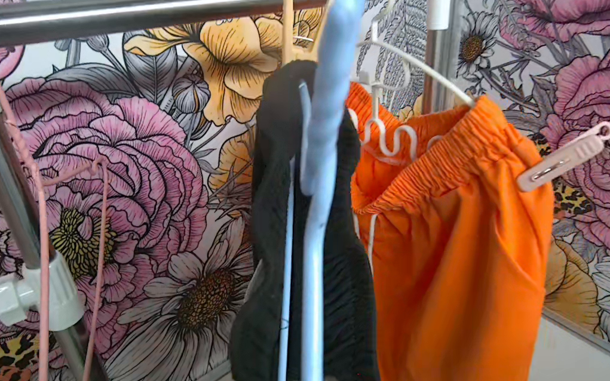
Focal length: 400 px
Range to the surface at column 405, row 31? No need to be exact. 29 inches
Could you estimate how far the surface at column 142, row 166 is from the camera? No need to be exact. 21 inches
What is the Euclidean distance between the surface at column 142, row 166 and the surface at column 11, row 74? No need to be exact. 6 inches
Does the surface at column 557, row 334 sit beyond the 15 inches mark from the camera? True or false? true
depth of the surface at column 242, row 38
No need to be exact. 22 inches
Verify: the surface at column 565, row 320 has smaller depth from the camera than the surface at column 11, row 74. True or false? false
